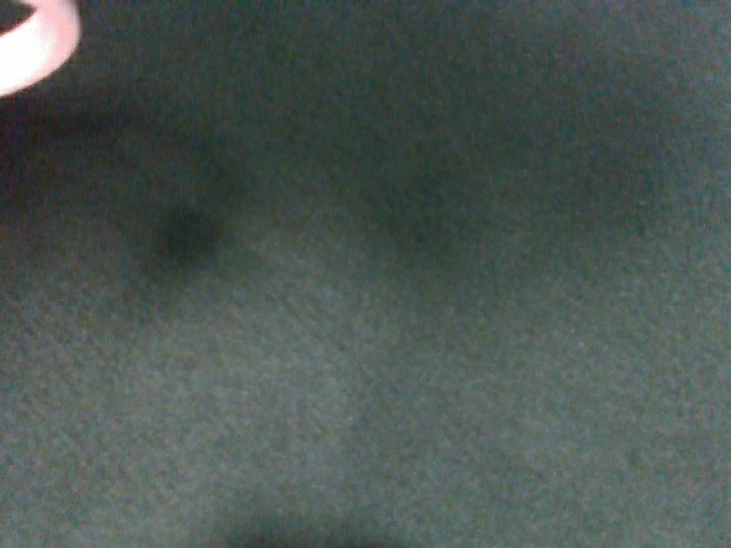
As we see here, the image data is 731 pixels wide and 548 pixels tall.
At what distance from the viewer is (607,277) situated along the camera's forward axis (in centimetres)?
13.5

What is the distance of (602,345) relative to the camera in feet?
0.442

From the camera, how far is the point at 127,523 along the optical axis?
13.8 centimetres

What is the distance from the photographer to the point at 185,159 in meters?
0.137

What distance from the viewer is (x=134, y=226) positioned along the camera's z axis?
138mm

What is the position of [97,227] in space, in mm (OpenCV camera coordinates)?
(-53, -9, 138)

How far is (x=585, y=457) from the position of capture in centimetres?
13.5

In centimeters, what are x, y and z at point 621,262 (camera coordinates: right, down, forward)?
(4.9, -0.3, 13.5)

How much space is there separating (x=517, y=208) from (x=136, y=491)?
93 mm

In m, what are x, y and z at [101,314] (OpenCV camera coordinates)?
(-0.052, 0.008, 0.138)

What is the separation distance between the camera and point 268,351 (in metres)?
0.137

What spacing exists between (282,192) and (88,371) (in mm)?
52

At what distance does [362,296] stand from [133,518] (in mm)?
63

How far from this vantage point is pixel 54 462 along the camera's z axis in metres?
0.138

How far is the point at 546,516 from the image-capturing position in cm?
13.5

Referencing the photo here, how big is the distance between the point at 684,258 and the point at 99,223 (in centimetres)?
11.4

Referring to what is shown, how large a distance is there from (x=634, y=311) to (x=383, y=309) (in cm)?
4.8
